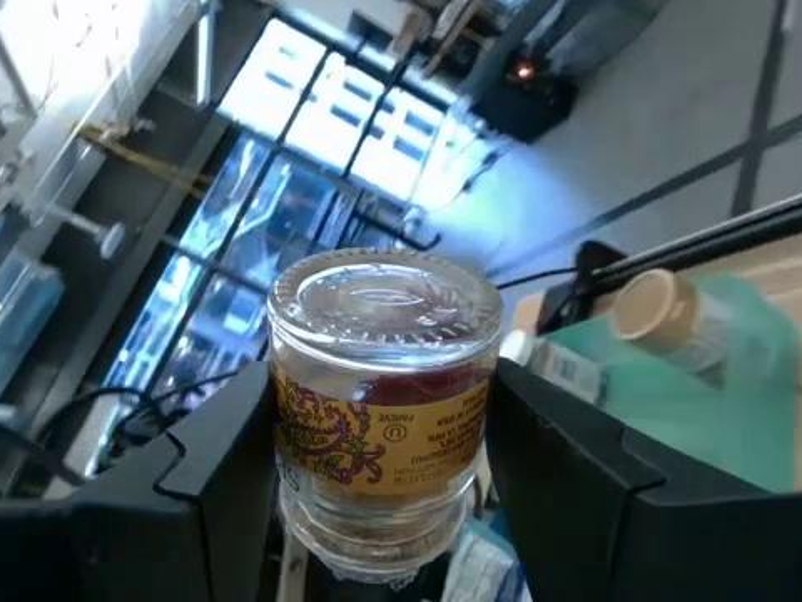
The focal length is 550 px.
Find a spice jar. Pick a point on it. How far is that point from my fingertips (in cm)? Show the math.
Where the fingertips would meet: pixel (390, 390), depth ≈ 10.9 cm
Spice jar: pixel (381, 402), depth ≈ 8.5 cm
Forward = object depth - fingertip depth = 8.5 - 10.9 = -2.4 cm
Right of the fingertips ≈ -0.4 cm
Down from the fingertips ≈ -0.2 cm
Straight-line distance = sqrt(forward^2 + right^2 + down^2) = sqrt((-2.4)^2 + (-0.4)^2 + (-0.2)^2) = 2.4 cm
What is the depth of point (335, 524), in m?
0.099
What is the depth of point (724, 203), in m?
1.728
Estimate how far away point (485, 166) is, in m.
4.277
